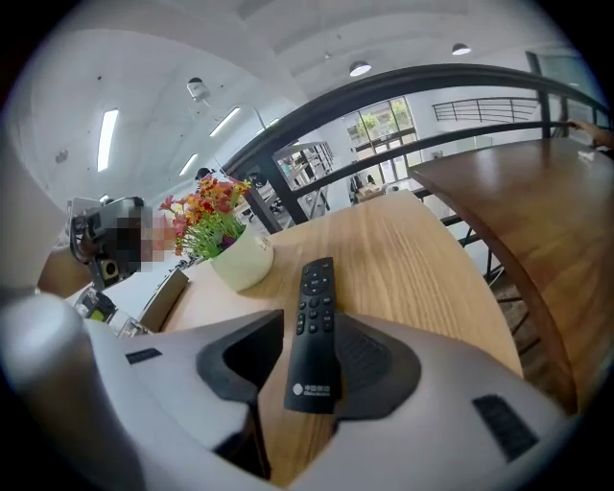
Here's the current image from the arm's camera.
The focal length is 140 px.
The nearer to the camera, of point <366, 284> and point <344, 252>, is point <366, 284>.
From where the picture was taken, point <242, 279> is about 23 centimeters away.
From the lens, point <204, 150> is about 410 centimeters away.
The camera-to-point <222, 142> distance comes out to 405 centimeters.
